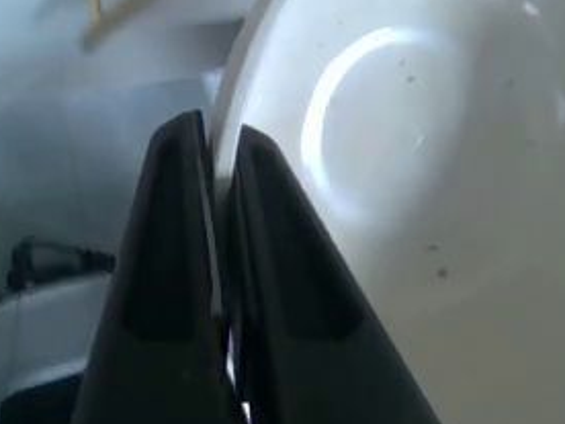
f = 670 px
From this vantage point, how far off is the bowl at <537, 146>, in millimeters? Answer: Approx. 173 mm.
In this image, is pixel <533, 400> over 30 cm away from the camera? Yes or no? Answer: No.
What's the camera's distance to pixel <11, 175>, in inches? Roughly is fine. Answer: Approx. 34 in.
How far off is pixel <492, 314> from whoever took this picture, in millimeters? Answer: Approx. 171 mm.
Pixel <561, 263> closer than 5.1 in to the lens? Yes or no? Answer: No.
